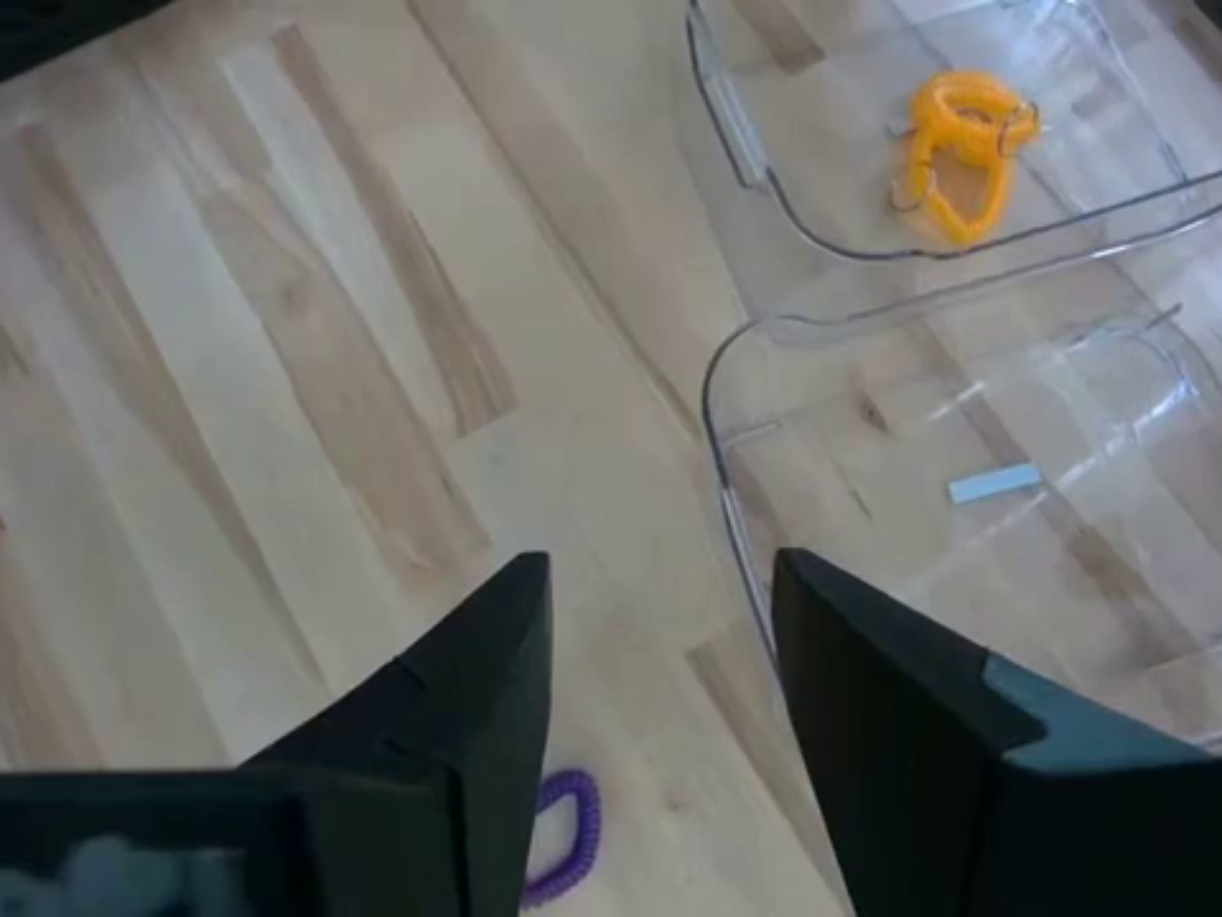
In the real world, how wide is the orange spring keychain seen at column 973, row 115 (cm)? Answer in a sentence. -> The orange spring keychain seen at column 973, row 115 is approximately 4.7 centimeters in width.
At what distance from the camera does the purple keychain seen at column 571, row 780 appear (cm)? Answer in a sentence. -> The range from the camera to the purple keychain seen at column 571, row 780 is 32.7 centimeters.
